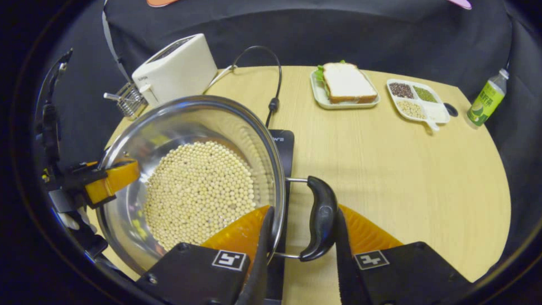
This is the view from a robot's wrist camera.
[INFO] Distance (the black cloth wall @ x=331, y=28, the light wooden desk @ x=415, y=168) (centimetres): 50
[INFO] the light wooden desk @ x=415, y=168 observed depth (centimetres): 24
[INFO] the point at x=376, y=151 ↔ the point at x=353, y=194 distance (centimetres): 10
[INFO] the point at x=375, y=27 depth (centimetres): 36
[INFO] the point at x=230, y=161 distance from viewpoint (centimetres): 22
